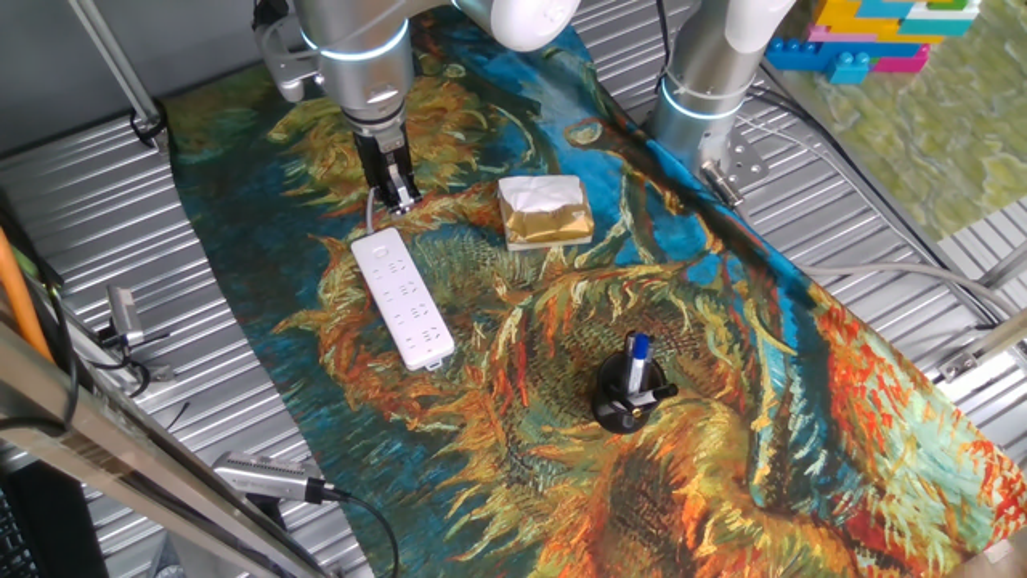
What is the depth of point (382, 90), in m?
0.728
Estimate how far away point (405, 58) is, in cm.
72.5
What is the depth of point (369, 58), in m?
0.694
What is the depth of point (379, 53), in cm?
69.1
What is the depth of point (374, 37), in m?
0.669
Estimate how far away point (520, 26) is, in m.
0.625
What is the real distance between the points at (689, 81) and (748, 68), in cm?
8.0
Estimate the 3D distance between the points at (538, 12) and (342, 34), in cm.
17.6
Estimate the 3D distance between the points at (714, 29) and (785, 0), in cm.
8.8
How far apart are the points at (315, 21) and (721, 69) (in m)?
0.573
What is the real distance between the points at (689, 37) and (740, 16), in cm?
10.6
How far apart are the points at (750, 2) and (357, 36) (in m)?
0.486
